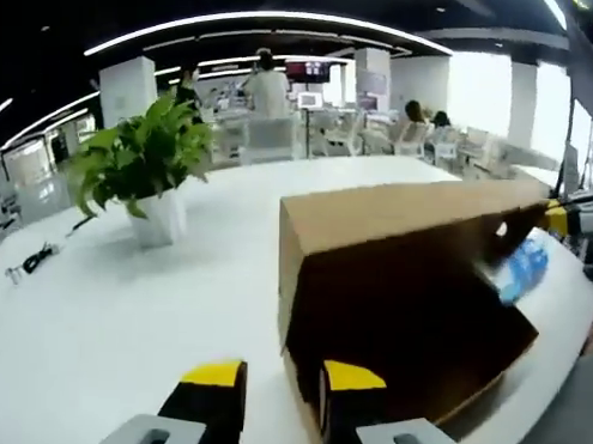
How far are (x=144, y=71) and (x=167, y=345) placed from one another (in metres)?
5.82

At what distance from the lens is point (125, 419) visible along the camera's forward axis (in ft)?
0.61

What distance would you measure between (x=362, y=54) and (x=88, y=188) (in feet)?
20.61

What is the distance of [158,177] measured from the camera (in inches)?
18.14

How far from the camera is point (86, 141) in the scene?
34.4 centimetres

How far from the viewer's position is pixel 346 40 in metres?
4.60

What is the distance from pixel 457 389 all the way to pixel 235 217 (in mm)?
610

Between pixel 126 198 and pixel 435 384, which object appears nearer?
pixel 435 384

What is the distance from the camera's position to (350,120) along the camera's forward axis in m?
2.59

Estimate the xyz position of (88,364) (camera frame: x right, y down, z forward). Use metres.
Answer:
(-0.323, 0.212, 0.244)

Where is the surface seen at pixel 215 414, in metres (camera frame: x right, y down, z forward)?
(-0.026, 0.063, 0.062)

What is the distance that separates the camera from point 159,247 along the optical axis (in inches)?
21.12

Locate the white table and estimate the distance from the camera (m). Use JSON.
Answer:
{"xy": [103, 326], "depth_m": 0.317}

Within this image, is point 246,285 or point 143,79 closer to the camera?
point 246,285

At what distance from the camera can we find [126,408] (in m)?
0.20

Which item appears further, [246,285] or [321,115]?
[321,115]

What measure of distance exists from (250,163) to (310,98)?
1650 mm

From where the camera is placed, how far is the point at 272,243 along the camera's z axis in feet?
1.76
